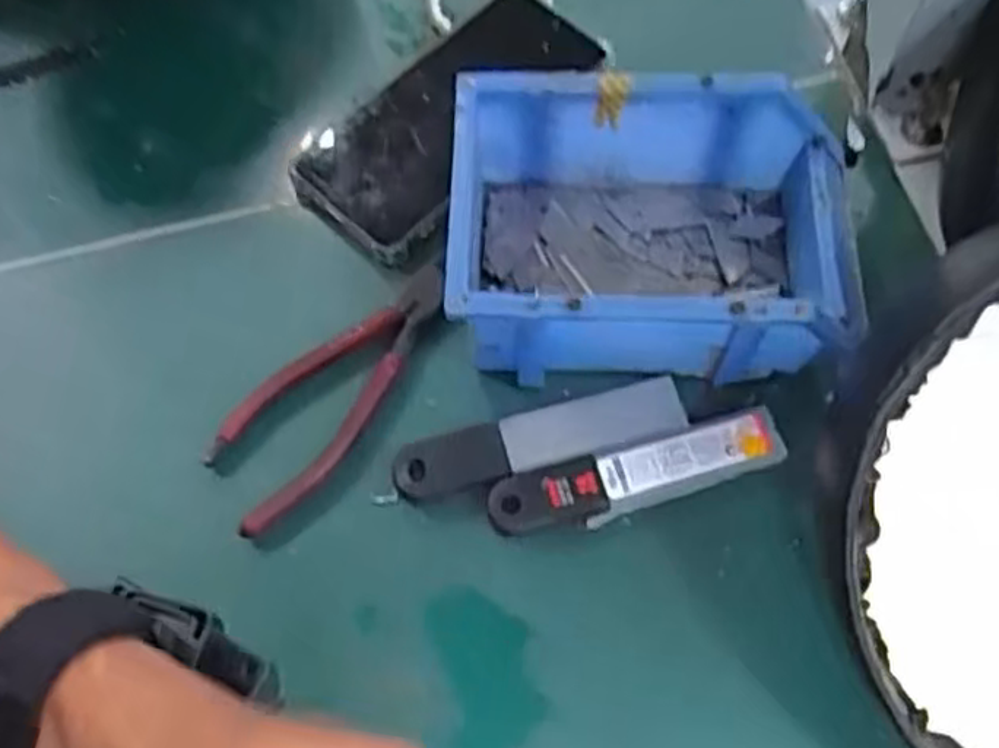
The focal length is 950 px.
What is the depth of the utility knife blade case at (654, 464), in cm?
40.5
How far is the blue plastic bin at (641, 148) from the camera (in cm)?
41.7
